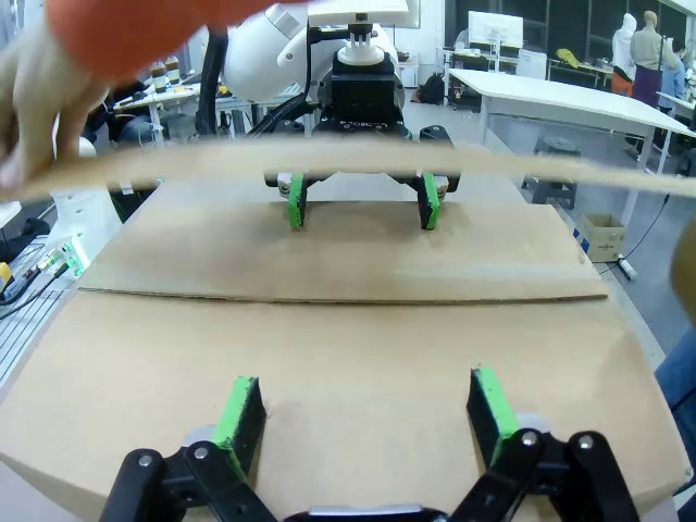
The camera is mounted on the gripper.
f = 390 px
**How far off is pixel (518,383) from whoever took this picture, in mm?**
It's 147 mm away.

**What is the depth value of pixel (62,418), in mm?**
Approximately 130 mm.

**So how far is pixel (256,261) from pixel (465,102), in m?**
Roughly 5.065 m.

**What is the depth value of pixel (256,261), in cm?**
Looks like 24.6 cm.

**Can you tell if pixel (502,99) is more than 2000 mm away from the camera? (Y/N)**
N

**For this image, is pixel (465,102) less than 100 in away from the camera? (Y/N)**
N

